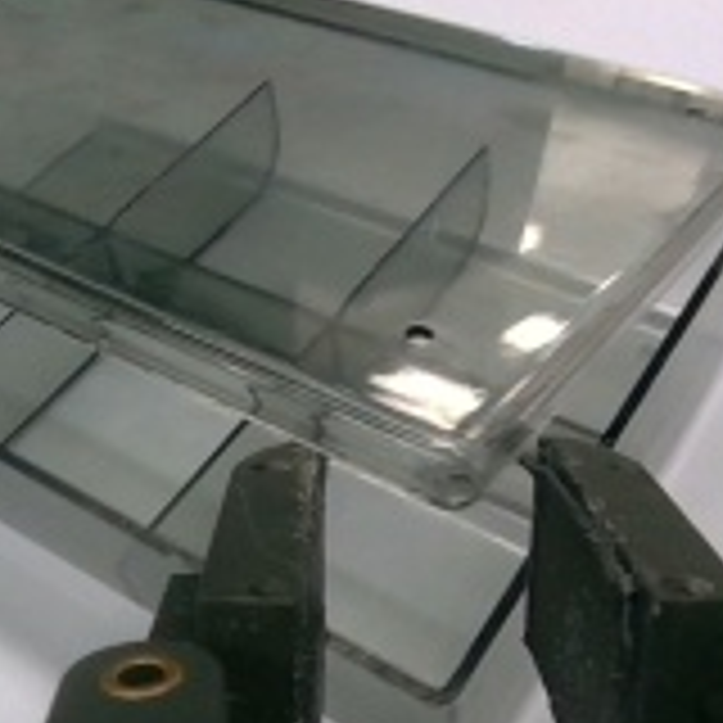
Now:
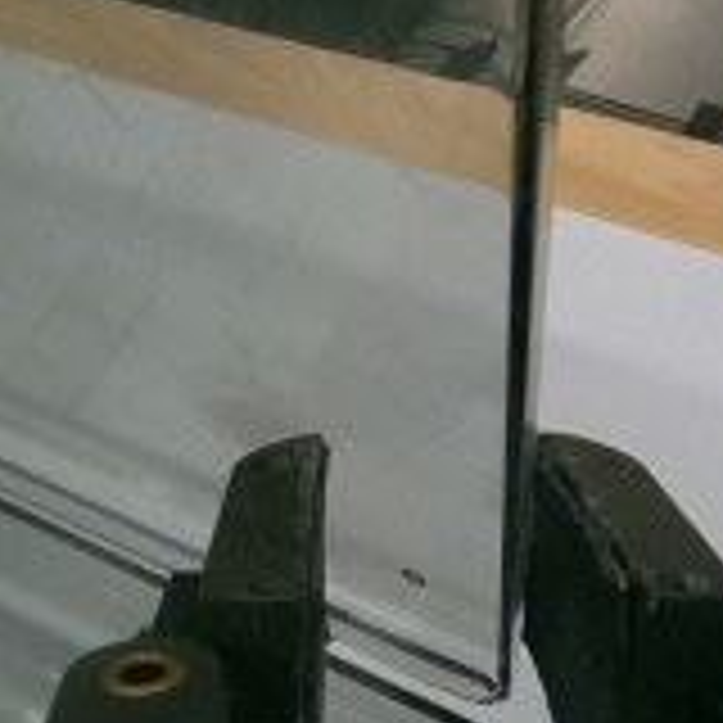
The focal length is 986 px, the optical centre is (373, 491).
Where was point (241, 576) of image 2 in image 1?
on the gripper
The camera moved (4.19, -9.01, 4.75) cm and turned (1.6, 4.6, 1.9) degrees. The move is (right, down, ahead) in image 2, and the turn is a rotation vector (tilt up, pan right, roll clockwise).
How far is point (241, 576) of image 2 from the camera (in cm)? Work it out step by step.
Match in image 1: it moves with the camera, so can't triangulate
Estimated depth ≈ 7.7 cm
